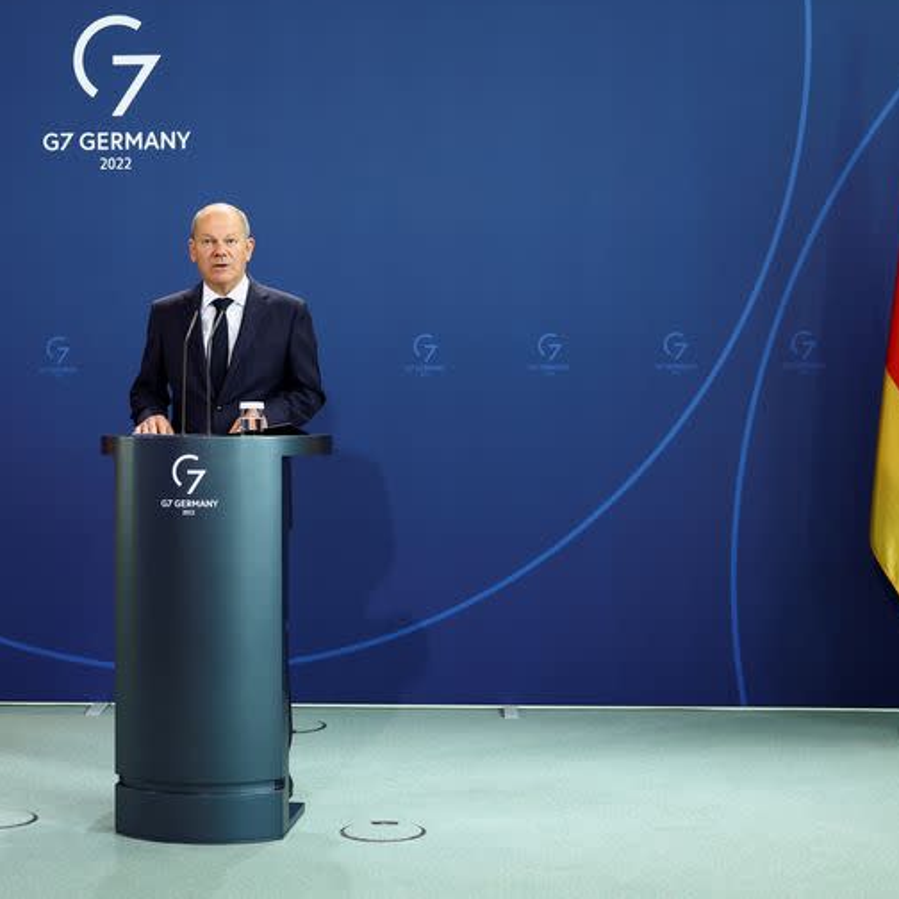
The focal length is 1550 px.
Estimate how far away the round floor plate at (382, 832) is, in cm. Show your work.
Endpoints: (339, 831), (427, 831)
Actual size: about 22.0 cm
Size in the image = 427 - 339 = 88 px
Depth = focal length * actual size / size in the image = 1550 * 22.0 / 88 = 387.5 cm
